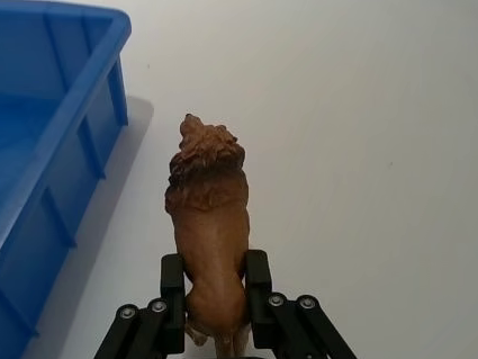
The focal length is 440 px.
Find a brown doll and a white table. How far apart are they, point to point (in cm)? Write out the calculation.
Brown doll: pixel (210, 208), depth: about 16.2 cm
White table: pixel (406, 108), depth: about 30.9 cm
Difference across the image: about 15.0 cm
Depth difference = 30.9 - 16.2 = 14.7 cm
Straight-line distance = sqrt(difference across the image^2 + depth difference^2) = sqrt(15.0^2 + 14.7^2) = 21.0 cm
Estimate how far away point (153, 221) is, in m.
0.246
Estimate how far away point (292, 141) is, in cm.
28.9
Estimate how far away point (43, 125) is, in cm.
29.1
